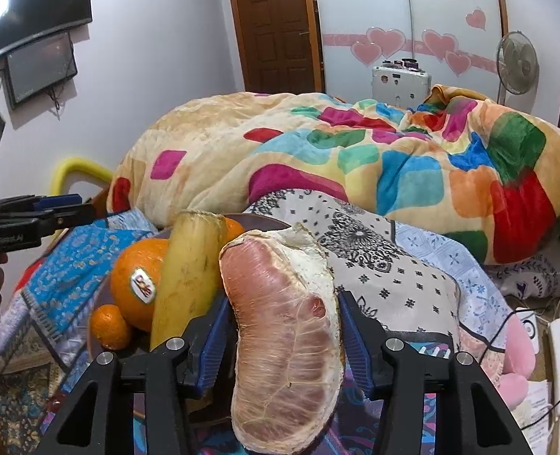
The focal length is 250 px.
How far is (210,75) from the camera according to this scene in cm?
193.0

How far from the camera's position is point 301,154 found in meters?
0.40

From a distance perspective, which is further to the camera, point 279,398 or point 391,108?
point 391,108

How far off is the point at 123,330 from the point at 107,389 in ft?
0.34

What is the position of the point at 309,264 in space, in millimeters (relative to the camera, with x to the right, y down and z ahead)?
(13, 17, 109)

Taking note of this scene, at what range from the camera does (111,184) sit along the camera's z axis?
2.034 feet

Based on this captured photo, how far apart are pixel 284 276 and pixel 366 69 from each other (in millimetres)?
1898

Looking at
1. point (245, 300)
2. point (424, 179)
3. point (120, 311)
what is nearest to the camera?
point (245, 300)

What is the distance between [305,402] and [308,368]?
0.01 meters

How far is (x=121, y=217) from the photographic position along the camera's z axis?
40.2 cm

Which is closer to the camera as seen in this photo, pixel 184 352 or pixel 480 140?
pixel 184 352

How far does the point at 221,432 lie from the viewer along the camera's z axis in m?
0.10

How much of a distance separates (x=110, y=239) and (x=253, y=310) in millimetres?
272

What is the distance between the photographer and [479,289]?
10.02 inches

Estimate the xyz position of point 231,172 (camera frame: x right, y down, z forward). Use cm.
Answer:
(-8.1, -9.2, 40.1)

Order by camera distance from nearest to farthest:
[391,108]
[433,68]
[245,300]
[245,300]
[391,108]
[433,68]

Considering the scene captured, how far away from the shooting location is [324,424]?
0.07 meters

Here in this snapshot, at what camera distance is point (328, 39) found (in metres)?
1.40

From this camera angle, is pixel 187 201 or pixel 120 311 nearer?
pixel 120 311

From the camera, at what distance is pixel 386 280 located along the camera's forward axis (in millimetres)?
167

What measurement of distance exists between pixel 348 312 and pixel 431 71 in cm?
194.2

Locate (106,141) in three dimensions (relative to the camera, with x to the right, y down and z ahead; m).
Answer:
(-0.995, -0.507, 1.101)

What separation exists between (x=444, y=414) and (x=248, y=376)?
0.07 metres
